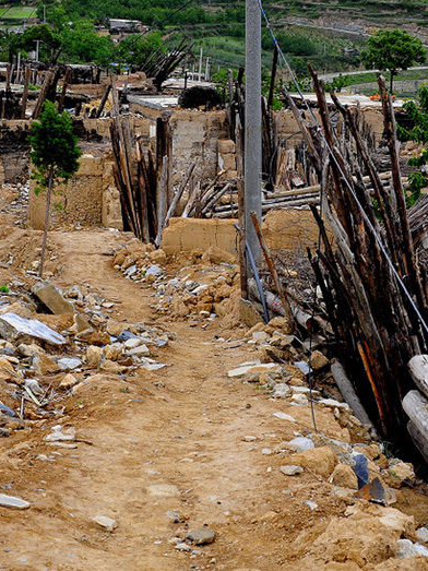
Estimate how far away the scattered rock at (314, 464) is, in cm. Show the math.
Edges: (291, 461), (338, 461)
Real size ≈ 30.6 cm
Size in pixels = 338 - 291 = 47 px
Focal length ≈ 900 px
Distance = focal length × real size / size in pixels = 900 × 30.6 / 47 = 586.0 cm
